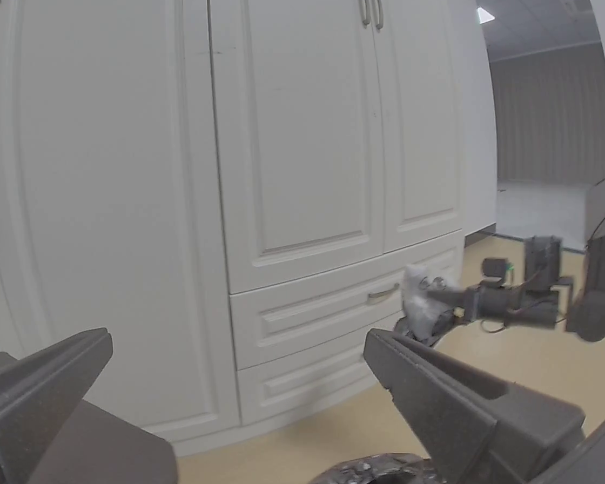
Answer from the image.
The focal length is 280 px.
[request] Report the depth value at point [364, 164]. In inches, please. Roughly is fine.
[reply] 24 inches
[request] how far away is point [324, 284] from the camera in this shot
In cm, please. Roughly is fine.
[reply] 63 centimetres
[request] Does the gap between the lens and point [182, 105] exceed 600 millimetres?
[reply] no
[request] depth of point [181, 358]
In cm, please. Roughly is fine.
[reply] 50 centimetres
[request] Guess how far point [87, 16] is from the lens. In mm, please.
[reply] 261 millimetres
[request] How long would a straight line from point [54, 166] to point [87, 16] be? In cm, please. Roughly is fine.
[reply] 25 centimetres
